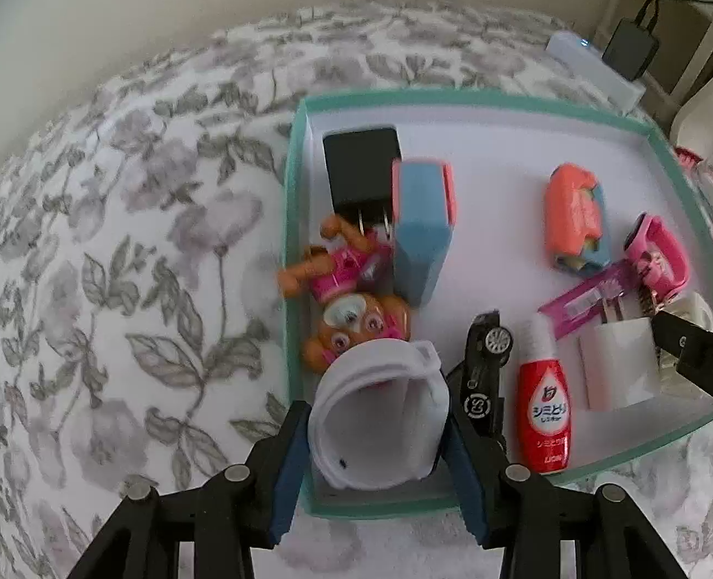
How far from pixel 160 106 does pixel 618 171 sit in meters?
0.421

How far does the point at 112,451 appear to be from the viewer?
15.2 centimetres

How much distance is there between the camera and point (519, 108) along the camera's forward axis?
19.8 centimetres

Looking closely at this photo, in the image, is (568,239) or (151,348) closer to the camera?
(568,239)

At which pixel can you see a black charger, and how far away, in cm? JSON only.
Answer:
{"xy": [361, 171], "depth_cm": 16.7}

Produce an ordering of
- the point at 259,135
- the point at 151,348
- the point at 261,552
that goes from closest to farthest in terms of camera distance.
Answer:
the point at 261,552
the point at 151,348
the point at 259,135

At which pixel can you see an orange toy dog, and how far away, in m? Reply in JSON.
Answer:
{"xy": [350, 304], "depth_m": 0.135}

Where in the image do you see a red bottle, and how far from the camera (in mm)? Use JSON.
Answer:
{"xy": [542, 402], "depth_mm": 126}

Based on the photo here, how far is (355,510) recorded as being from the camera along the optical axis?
115mm

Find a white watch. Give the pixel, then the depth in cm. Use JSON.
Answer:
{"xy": [374, 418], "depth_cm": 11.8}

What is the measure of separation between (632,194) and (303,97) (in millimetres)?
271

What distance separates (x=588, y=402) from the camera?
0.137m

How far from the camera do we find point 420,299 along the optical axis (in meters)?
0.147

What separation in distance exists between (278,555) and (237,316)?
0.426 feet

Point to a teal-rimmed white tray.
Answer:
(665,145)

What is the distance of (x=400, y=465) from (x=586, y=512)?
69mm

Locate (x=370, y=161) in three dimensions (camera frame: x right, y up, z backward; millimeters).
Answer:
(7, 68, -169)

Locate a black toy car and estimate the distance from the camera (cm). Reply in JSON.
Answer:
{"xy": [484, 363], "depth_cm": 12.6}

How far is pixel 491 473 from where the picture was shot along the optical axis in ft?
0.231

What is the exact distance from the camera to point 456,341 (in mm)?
159

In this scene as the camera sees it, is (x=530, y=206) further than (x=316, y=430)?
Yes

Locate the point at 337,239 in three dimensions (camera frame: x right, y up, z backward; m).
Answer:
(-0.010, 0.027, -0.177)

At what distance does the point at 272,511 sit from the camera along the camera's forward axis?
0.062m
